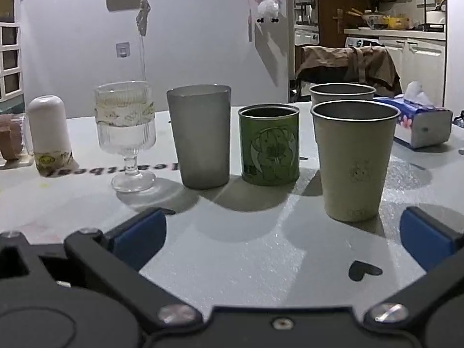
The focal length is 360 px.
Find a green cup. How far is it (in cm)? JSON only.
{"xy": [271, 126], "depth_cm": 40.0}
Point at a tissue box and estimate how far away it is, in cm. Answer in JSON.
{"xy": [422, 126], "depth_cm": 51.1}
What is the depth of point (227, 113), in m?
0.402
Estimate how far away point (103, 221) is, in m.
0.324
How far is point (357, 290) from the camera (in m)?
0.235
